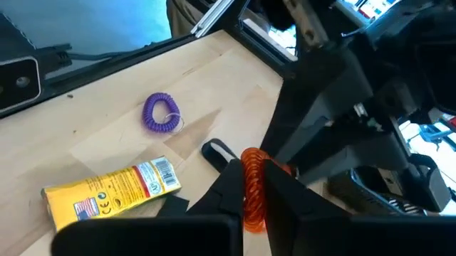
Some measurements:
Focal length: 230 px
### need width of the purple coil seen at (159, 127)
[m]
0.043 metres.

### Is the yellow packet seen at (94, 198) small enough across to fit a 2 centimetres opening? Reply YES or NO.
NO.

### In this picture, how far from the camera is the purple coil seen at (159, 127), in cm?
25.0 centimetres.

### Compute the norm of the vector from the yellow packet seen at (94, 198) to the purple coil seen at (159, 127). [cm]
10.0 centimetres.

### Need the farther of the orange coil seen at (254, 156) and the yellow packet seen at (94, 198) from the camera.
The yellow packet.

